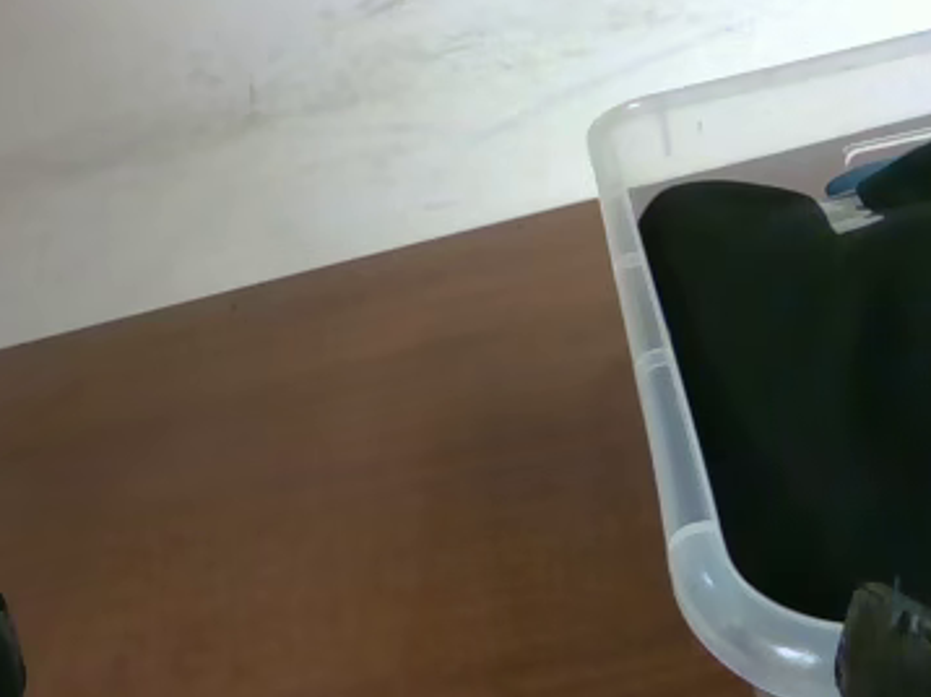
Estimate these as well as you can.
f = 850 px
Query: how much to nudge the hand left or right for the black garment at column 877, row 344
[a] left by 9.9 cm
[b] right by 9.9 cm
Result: b
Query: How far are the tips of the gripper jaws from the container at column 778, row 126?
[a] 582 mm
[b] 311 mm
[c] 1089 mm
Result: b
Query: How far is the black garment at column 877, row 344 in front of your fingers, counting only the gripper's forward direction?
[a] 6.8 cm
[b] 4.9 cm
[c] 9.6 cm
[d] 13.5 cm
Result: c
